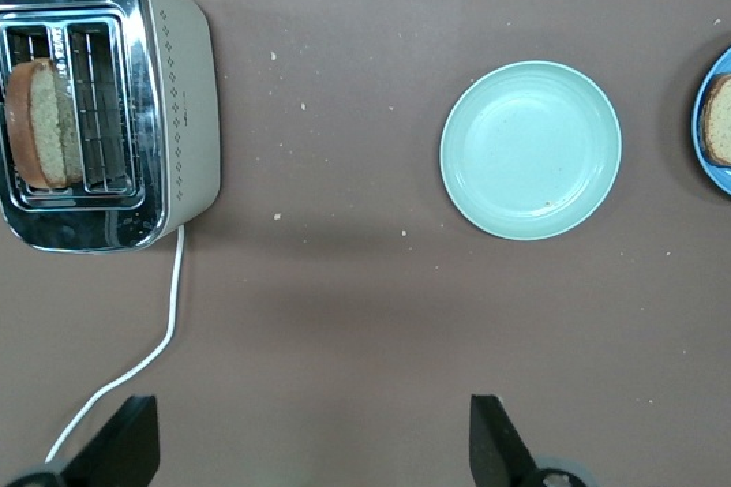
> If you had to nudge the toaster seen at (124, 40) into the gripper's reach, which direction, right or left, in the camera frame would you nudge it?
right
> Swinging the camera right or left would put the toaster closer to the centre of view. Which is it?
left
